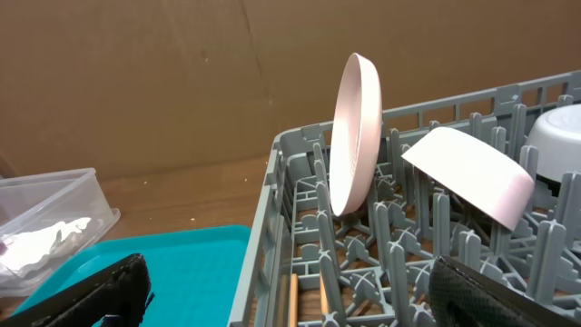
Query: how far forward along the gripper's axis is the grey rack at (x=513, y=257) relative to the finger tips
Result: About 5.5 inches along the axis.
Query: Figure out whether the grey rack lies left or right of the hand.
Result: Right.
